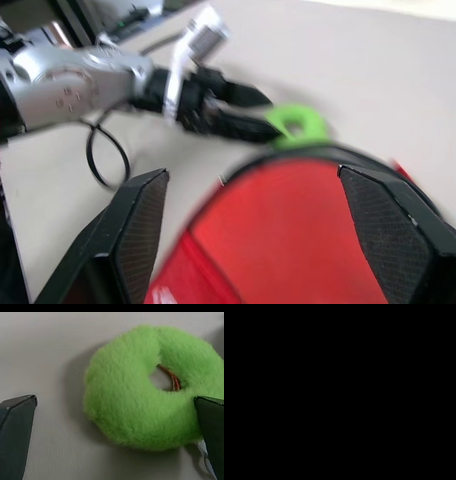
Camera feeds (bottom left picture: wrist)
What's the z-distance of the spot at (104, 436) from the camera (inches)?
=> It's roughly 4.2 inches from the lens.
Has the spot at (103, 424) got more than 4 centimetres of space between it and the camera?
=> yes
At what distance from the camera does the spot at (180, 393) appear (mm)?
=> Maybe 103 millimetres.
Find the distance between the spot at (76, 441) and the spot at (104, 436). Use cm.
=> Around 1.3 centimetres.
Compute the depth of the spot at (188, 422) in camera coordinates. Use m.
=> 0.098 metres from the camera.
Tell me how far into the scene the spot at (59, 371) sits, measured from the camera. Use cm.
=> Roughly 11.3 centimetres.
